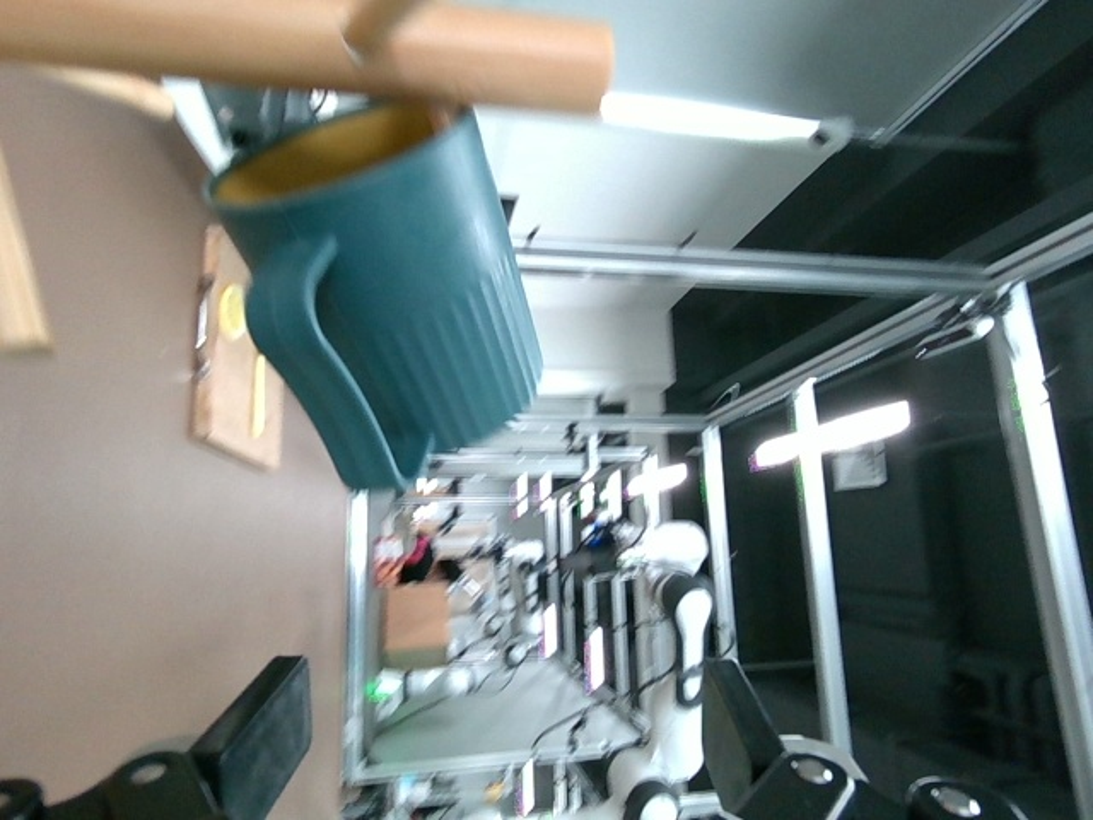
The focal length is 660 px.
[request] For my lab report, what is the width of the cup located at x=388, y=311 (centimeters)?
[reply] about 7.5 cm
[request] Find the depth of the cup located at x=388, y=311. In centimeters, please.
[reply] about 17.1 cm
